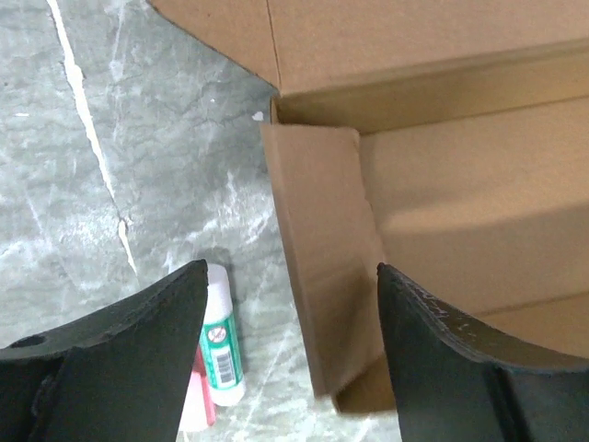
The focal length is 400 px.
The z-distance from the camera to the surface at column 96, row 148 is 17 cm.
The vector from the surface at column 407, row 207 to the surface at column 461, row 220 has a length of 3 cm.
From the lens, the surface at column 218, row 259 is about 20 cm away.
From the lens, the surface at column 461, row 220 is about 18 cm away.
The camera sees the surface at column 407, row 207 at a depth of 19 cm.
The surface at column 379, row 226 lies at roughly 18 cm from the camera.
